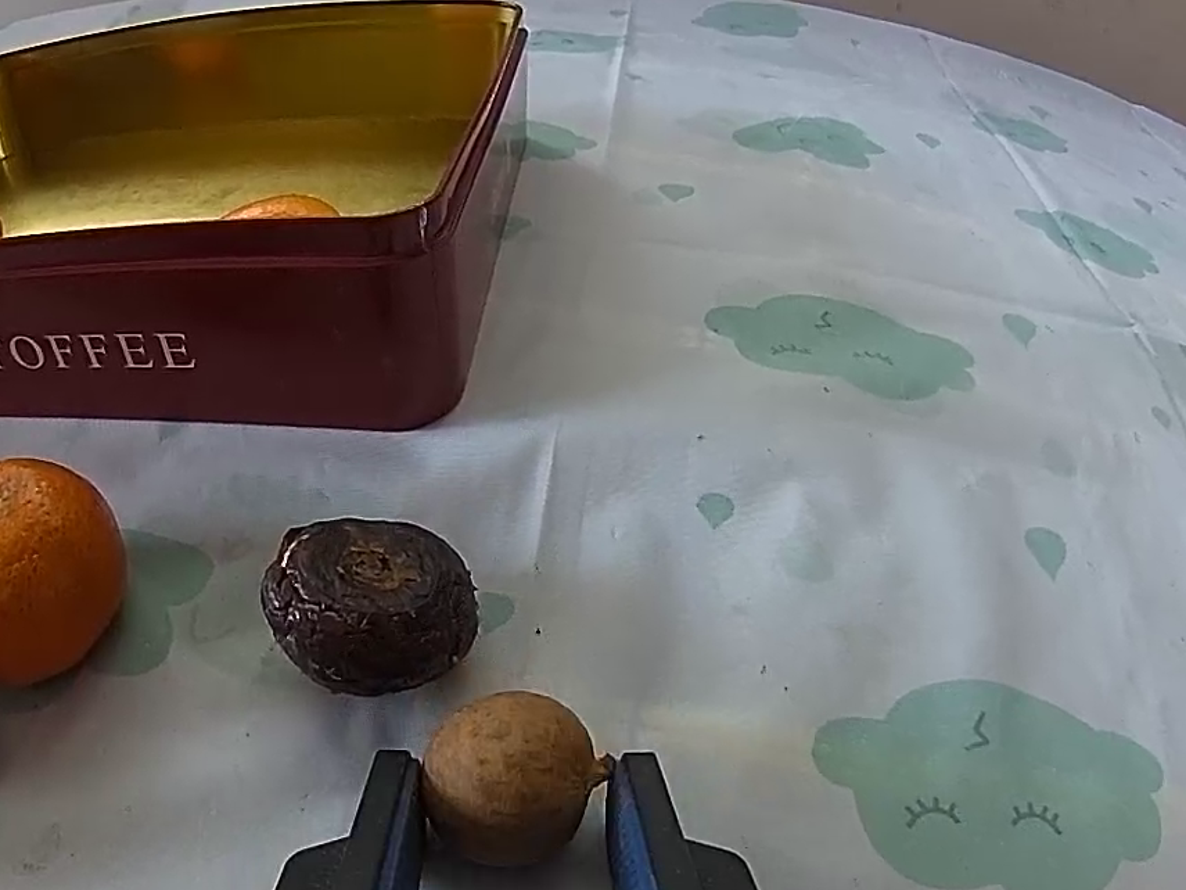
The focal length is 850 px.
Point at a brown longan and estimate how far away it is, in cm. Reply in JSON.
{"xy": [509, 779], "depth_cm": 10.9}
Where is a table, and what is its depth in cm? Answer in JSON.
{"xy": [1005, 509], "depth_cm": 17.1}
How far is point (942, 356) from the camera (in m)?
0.205
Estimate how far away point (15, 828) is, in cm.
12.4
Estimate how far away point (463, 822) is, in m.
0.112
